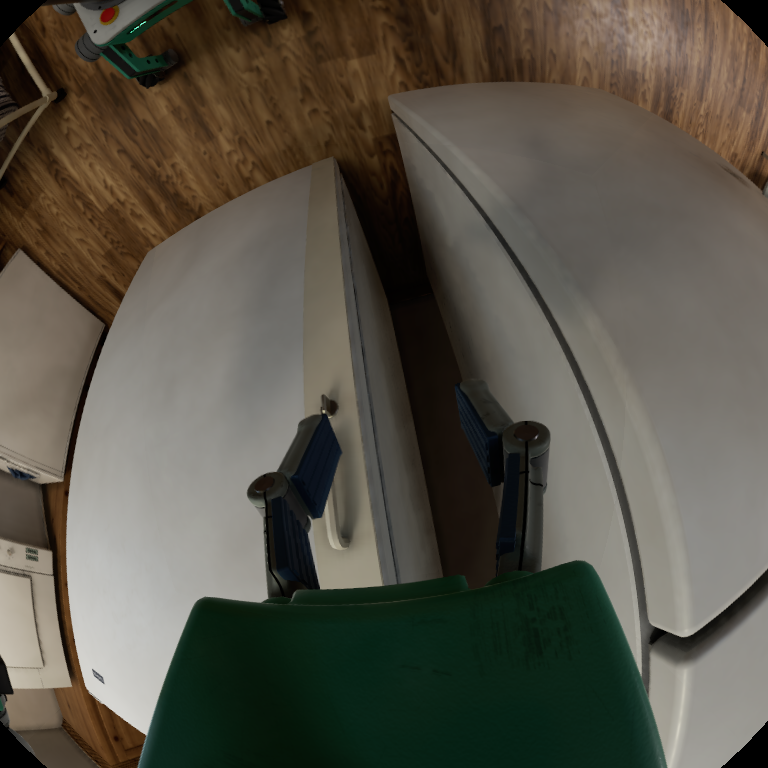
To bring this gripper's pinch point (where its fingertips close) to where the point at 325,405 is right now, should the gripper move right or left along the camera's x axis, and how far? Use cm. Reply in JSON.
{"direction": "left", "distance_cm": 7.3}

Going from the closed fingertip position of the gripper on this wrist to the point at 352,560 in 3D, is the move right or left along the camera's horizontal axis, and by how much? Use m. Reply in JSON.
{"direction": "left", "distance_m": 0.038}

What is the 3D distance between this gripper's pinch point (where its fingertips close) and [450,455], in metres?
1.000

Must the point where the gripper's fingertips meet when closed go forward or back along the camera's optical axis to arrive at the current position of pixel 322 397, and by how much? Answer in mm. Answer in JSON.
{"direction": "forward", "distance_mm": 232}

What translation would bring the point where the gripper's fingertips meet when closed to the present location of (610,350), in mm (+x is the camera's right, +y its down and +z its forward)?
(145, -42, 40)

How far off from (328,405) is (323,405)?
0.41 inches

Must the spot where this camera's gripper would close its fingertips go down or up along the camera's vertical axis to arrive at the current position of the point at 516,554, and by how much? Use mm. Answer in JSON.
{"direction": "down", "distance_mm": 18}

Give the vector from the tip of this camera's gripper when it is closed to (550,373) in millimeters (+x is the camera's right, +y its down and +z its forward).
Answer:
(159, -30, 148)

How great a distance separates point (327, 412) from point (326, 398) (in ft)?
0.058

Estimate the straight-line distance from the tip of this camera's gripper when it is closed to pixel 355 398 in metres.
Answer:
0.247

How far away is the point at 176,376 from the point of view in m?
0.482

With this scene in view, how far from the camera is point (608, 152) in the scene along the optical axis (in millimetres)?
274

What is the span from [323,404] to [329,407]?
1.3 centimetres

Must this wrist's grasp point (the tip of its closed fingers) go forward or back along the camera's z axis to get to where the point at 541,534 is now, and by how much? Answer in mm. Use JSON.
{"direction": "back", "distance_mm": 65}

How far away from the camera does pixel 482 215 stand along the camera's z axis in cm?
34.2

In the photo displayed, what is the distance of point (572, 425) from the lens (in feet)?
0.798

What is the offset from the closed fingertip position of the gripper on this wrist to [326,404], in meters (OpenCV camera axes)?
(-0.072, 0.004, 0.230)

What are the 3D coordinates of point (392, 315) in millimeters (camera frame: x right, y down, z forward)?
(40, -320, 1413)

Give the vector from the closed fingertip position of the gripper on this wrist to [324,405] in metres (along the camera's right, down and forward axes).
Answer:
(-0.074, 0.005, 0.227)

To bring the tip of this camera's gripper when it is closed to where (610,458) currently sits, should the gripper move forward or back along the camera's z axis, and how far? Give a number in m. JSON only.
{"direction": "forward", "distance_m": 0.065}
